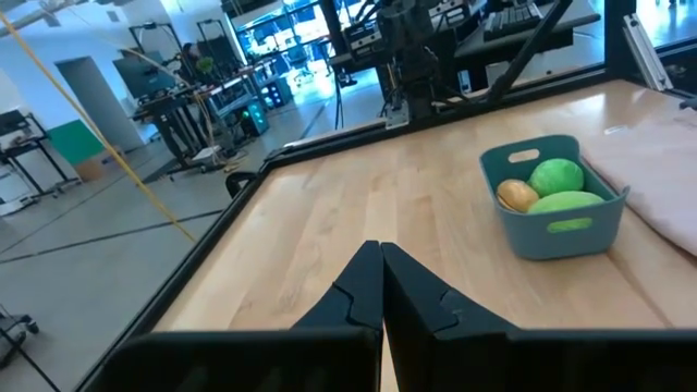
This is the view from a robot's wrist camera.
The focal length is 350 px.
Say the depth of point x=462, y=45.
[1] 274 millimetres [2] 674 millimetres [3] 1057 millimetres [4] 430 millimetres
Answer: [3]
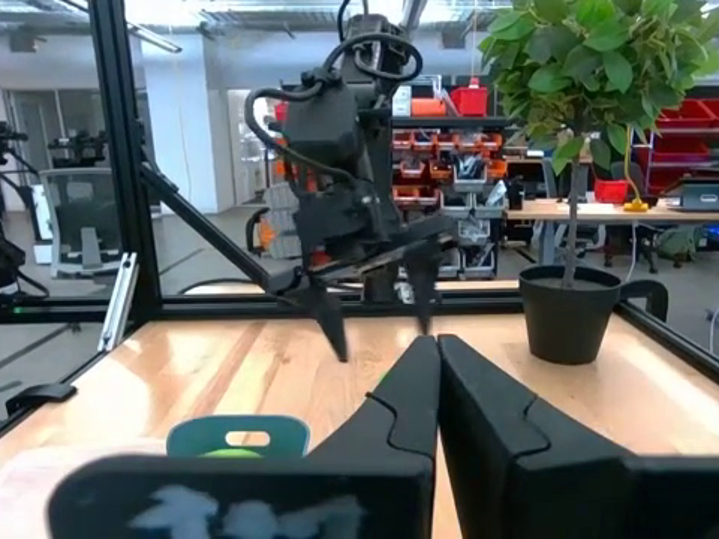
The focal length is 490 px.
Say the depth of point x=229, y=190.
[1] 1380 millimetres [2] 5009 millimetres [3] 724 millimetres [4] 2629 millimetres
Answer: [2]
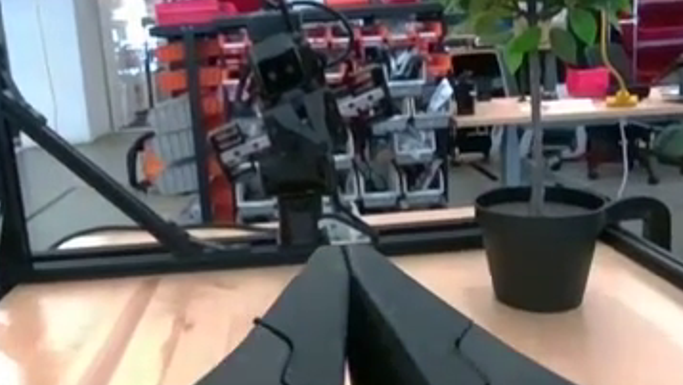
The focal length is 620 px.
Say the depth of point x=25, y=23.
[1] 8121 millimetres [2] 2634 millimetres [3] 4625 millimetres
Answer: [3]
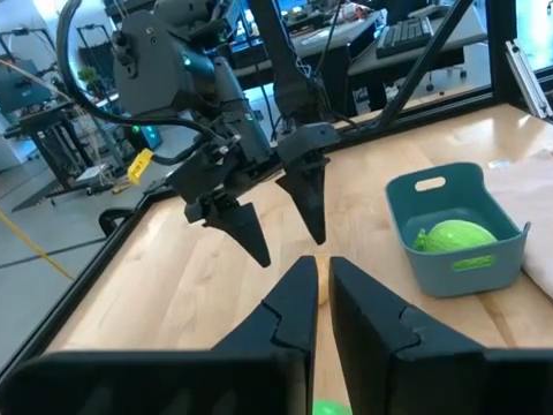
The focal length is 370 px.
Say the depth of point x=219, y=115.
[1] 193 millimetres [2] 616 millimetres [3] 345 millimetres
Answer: [3]
